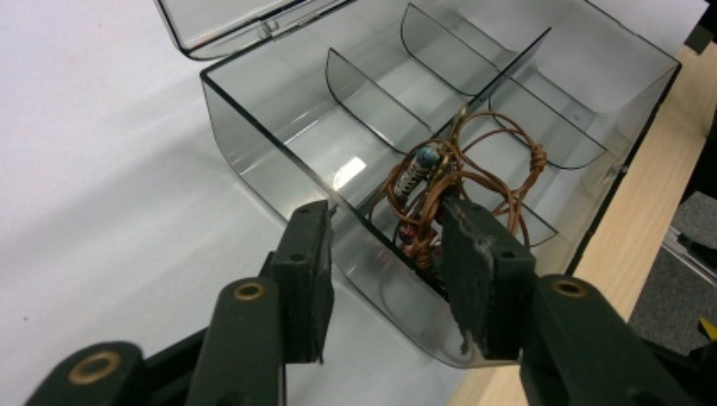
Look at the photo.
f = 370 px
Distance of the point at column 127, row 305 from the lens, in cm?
About 11.8 cm.

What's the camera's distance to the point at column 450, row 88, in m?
About 0.195 m.

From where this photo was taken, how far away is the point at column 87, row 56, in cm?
About 15.9 cm.

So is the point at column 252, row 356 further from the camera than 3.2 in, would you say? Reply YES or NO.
NO.

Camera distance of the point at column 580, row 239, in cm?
About 11.3 cm.

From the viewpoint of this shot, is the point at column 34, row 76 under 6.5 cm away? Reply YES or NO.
NO.

